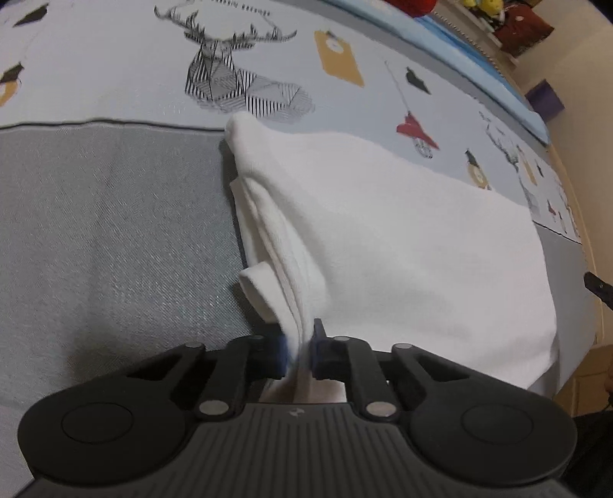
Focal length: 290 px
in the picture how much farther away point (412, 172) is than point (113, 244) ~8.9cm
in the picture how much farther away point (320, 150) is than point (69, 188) ~6.3cm
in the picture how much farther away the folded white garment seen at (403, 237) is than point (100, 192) ~5.2cm
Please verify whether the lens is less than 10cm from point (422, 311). Nope
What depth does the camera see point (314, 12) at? ~33.7cm
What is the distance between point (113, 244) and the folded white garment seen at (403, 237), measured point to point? ~19.1cm
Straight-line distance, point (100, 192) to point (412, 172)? ~24.2cm
